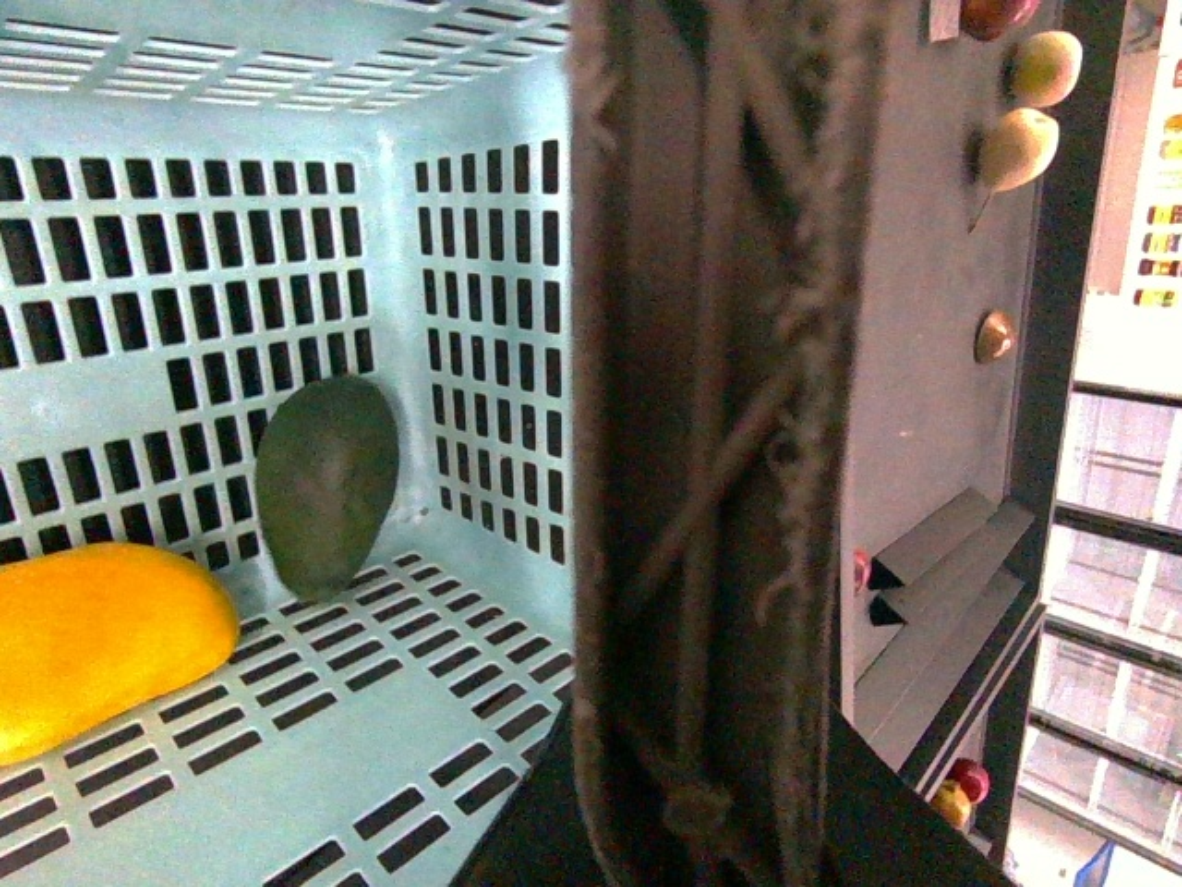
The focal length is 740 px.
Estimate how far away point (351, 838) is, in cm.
23.2
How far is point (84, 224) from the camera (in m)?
0.25
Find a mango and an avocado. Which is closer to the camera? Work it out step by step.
Mango: at (93, 638), depth ≈ 24.8 cm
Avocado: at (327, 485), depth ≈ 30.7 cm
Depths: 24.8 < 30.7
Closer: mango
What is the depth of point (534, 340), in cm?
30.2
